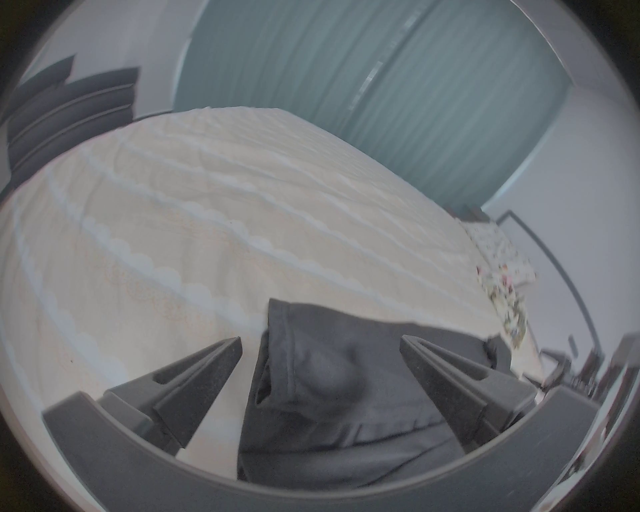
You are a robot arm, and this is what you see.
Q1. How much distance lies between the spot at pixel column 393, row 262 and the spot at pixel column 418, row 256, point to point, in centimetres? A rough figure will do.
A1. Just about 11 cm.

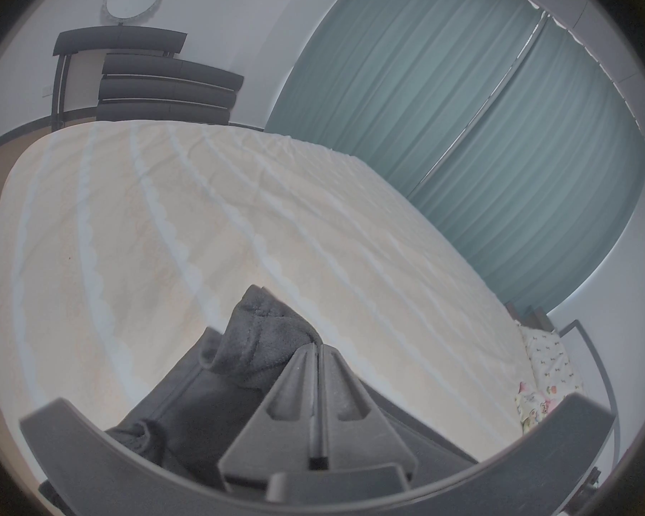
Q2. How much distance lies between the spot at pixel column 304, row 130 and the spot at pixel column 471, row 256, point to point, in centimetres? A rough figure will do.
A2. Just about 190 cm.

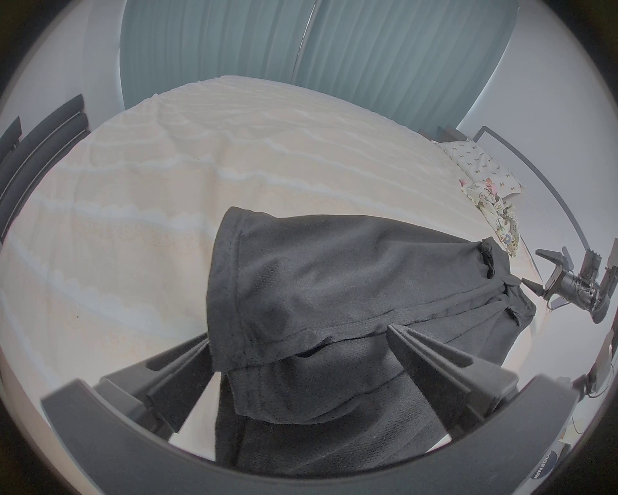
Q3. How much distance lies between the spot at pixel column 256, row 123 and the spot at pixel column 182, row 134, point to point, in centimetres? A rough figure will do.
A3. Just about 13 cm.

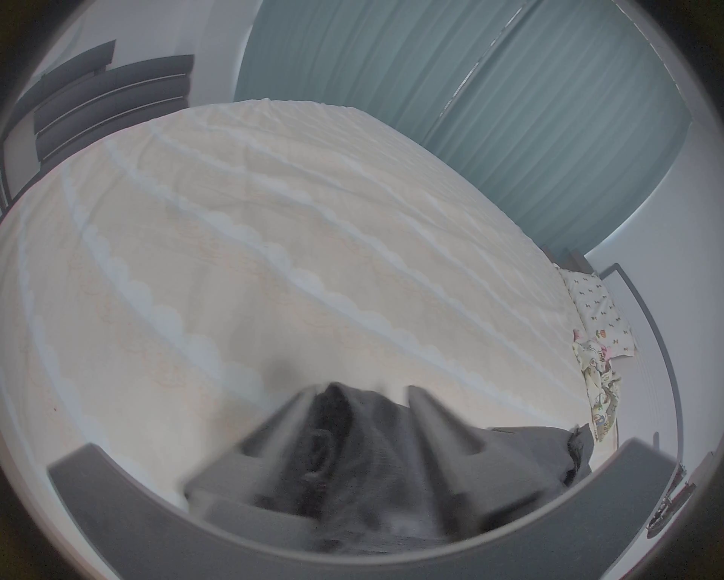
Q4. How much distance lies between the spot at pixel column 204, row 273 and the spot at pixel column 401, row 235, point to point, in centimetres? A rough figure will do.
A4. Just about 19 cm.

